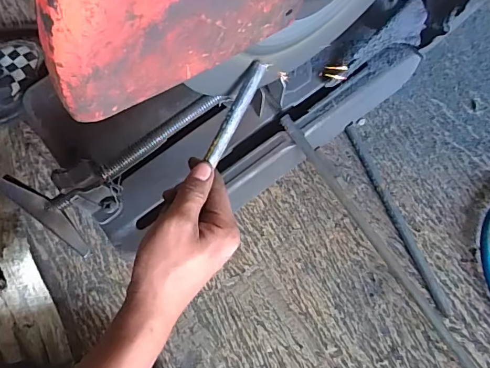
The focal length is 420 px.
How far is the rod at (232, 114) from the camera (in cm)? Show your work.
Edge pixels: (261, 62), (211, 166)
Real span ≈ 9.0 cm
Span in the image = √((261 − 211)² + (166 − 62)²) = 115 px
Distance = focal length × real span ÷ span in the image = 420 × 9.0 ÷ 115 = 32.9 cm
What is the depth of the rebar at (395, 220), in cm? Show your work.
Edge pixels: (348, 126), (449, 316)
Real span ≈ 26.7 cm
Span in the image = √((449 − 348)² + (316 − 126)²) = 215 px
Distance = focal length × real span ÷ span in the image = 420 × 26.7 ÷ 215 = 52.2 cm
